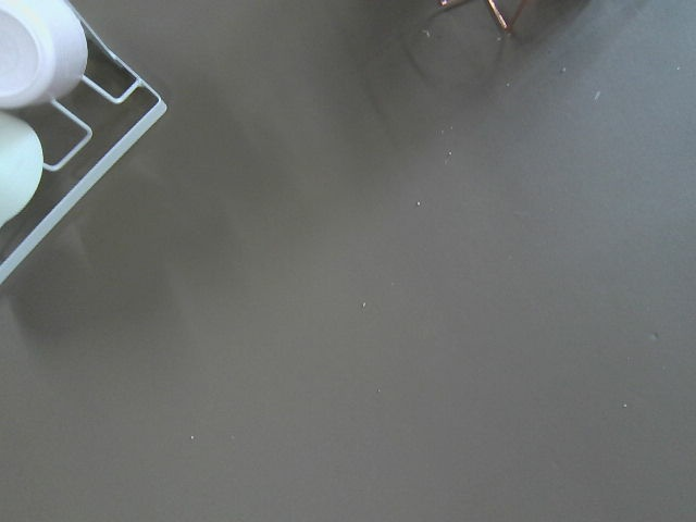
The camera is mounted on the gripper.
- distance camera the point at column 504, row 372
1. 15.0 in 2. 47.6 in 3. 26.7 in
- 1
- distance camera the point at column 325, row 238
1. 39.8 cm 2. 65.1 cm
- 1
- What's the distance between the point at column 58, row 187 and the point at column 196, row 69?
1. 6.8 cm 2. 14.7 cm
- 2
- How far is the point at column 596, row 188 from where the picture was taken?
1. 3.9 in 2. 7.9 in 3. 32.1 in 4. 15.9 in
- 4
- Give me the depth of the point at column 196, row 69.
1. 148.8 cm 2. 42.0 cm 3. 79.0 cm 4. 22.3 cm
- 2
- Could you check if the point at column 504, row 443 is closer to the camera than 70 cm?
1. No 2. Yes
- 2
